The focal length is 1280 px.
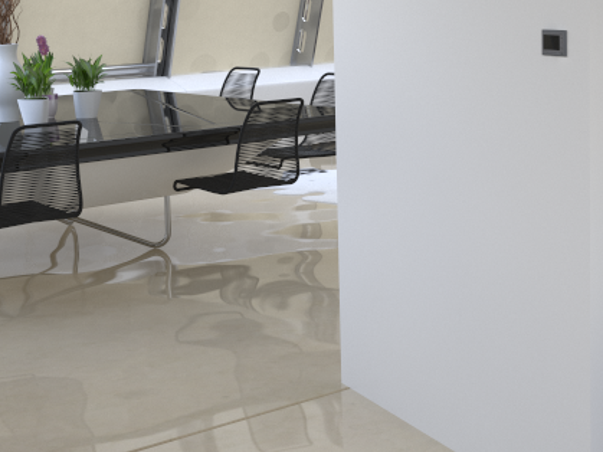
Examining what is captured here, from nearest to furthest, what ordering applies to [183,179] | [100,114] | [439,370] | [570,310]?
[570,310] → [439,370] → [183,179] → [100,114]

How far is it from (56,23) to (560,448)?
7.25m

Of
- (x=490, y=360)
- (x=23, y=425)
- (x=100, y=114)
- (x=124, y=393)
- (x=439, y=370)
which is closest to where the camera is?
(x=490, y=360)

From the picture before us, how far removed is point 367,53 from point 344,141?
1.25ft

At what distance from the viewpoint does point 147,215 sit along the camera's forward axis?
8.41m

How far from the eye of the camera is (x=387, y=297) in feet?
14.6

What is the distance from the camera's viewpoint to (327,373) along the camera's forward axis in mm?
4987

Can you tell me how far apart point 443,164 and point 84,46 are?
6717 millimetres

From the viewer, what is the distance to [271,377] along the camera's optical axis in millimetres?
4953

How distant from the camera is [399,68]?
4205 millimetres

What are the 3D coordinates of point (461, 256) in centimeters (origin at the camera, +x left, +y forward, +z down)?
(-50, 398, 9)

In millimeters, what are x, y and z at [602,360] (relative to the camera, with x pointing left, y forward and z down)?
(-807, 3457, 358)

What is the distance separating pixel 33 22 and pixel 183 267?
149 inches

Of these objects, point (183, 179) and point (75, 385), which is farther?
point (183, 179)

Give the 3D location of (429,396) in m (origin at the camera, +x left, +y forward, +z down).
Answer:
(-0.42, 4.26, 0.56)

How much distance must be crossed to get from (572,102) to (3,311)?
3.49m

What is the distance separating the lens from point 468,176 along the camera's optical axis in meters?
3.89

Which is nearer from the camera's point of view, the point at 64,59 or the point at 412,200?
the point at 412,200

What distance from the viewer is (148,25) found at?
10.6m

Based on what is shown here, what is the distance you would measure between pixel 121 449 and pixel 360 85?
4.82 feet

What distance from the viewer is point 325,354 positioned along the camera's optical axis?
5.23 m

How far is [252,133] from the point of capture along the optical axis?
639 centimetres

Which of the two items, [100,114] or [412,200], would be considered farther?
[100,114]
